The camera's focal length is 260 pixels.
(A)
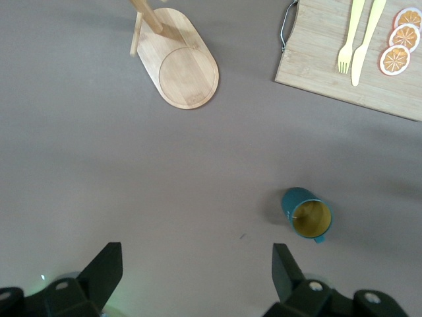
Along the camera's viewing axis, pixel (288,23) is 0.529 meters out.
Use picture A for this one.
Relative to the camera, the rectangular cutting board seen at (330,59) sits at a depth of 0.523 meters.
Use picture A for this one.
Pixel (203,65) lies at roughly 0.543 meters from the camera.
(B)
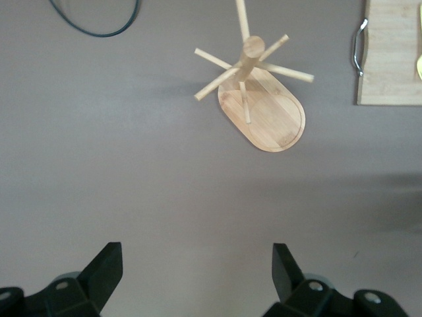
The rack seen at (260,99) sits 0.566 meters from the camera.
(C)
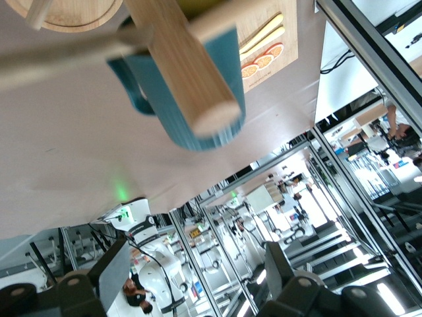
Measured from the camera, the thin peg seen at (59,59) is 0.092 meters away.
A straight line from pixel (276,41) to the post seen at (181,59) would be 0.543 meters long.
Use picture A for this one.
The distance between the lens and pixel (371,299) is 0.095 meters.
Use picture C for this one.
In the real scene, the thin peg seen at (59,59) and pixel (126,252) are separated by 0.104 meters, point to point.
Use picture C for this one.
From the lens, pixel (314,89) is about 1.037 meters away.
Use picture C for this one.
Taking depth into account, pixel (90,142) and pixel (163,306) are 0.822 meters apart.
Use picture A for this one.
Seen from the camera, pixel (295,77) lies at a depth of 0.532 meters.
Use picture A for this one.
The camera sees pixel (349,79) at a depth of 0.528 meters.
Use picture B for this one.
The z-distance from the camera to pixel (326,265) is 0.628 meters.
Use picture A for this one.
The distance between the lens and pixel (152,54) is 0.543 meters.
